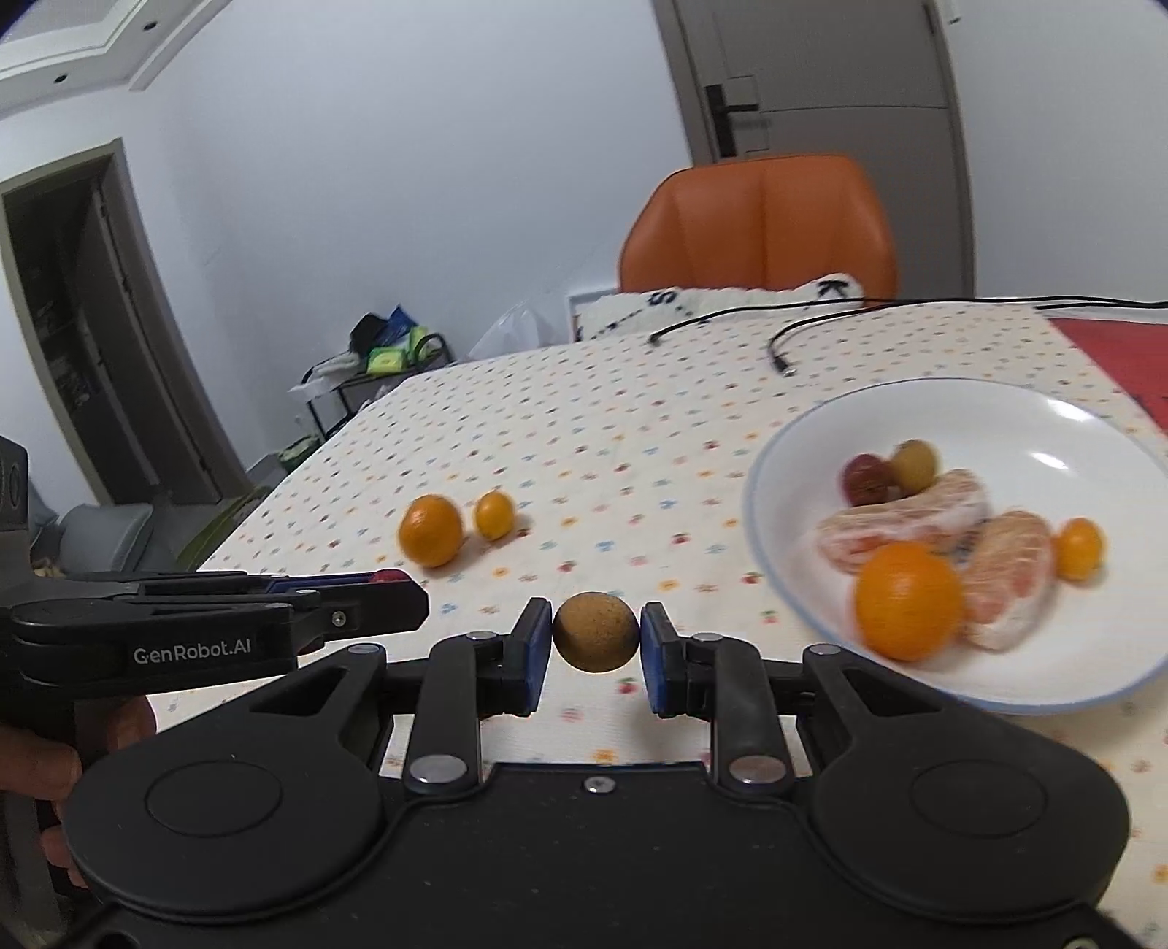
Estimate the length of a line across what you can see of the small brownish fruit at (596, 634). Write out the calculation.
Physical size: about 2.0 cm
Opposite edges: (596, 592), (596, 671)
Size in pixels = 671 - 592 = 79 px
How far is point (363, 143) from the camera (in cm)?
156.0
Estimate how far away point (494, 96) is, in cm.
141.3
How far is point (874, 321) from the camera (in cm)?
44.6
